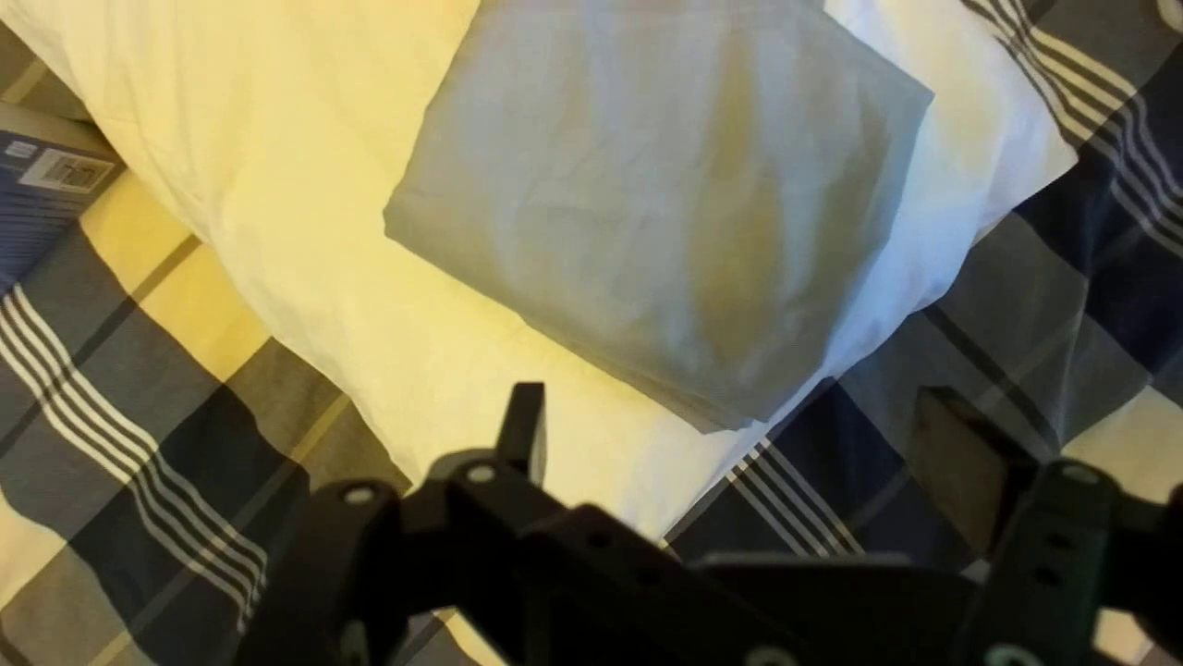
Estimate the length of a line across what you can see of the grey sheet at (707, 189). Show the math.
Real size ≈ 20.6 cm
Edge pixels: (456, 55), (864, 273)
Size in the image = √((864 - 456)² + (273 - 55)²) = 463 px
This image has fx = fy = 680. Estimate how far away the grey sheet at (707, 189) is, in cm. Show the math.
Depth = focal length · real size / size in the image = 680 · 20.6 / 463 = 30.3 cm
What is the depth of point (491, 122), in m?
0.289
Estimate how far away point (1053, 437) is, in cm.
43.4
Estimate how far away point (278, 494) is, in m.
0.467
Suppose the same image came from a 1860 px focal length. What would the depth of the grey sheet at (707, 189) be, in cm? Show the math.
Depth = focal length · real size / size in the image = 1860 · 20.6 / 463 = 82.8 cm
